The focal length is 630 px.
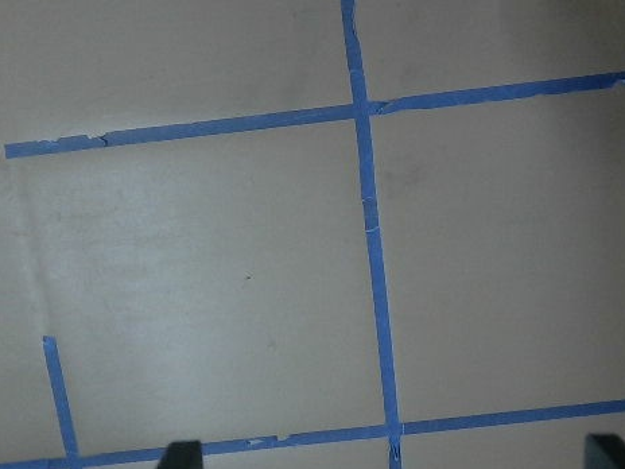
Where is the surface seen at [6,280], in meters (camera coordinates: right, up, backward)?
(-0.221, -0.033, -0.464)

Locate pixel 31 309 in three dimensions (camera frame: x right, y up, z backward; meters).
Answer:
(-0.204, -0.054, -0.467)

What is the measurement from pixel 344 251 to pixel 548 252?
14.6 cm

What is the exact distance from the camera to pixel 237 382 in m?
0.471

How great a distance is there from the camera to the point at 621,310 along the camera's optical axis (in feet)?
1.461

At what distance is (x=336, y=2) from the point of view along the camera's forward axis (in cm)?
41.3

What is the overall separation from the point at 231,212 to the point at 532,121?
218mm

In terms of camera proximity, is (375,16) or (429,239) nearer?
(375,16)

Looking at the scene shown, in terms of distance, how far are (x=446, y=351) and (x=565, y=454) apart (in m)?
0.125

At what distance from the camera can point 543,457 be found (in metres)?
0.471

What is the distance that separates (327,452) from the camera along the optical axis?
0.479m

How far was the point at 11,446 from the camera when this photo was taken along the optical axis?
49.0 centimetres

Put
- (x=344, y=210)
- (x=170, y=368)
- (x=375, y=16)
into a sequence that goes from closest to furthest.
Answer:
(x=375, y=16) < (x=344, y=210) < (x=170, y=368)

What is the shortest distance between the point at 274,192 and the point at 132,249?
110 millimetres

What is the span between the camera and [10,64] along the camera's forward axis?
0.433 metres

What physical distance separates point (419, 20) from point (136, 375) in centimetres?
32.4

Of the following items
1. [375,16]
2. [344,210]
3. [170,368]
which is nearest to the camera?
[375,16]

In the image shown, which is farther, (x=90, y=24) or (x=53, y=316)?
(x=53, y=316)

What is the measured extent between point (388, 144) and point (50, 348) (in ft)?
0.946

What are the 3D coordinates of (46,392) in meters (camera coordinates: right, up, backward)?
(-0.198, -0.118, -0.480)

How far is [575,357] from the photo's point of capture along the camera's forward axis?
454 millimetres

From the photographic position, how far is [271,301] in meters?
0.457
